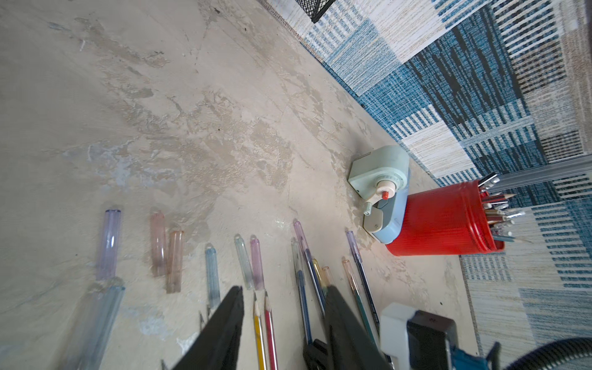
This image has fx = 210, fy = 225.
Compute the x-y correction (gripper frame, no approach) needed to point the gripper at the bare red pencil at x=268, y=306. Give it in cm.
1.9 centimeters left, 11.6 centimeters down
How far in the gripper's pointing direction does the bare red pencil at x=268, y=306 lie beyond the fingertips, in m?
about 0.072 meters
